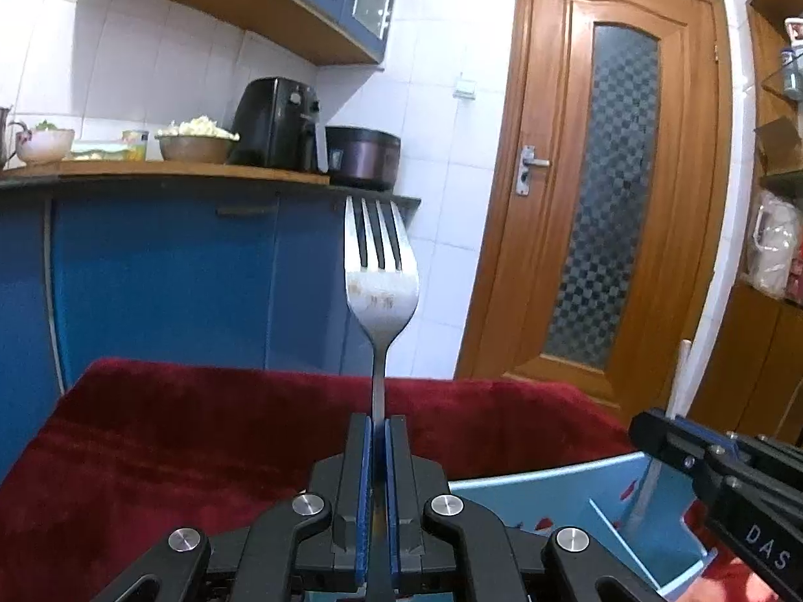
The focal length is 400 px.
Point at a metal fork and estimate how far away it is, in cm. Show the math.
Location: (381, 295)
Edges: (354, 315), (414, 310)
Apparent size = sqrt((414 - 354)^2 + (315 - 310)^2) = 60 px
Real size: about 1.7 cm
Distance from the camera = focal length * real size / apparent size = 400 * 1.7 / 60 = 11.3 cm
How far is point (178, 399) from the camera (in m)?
0.315
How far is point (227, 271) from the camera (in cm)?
66.7
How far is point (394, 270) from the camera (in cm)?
11.5
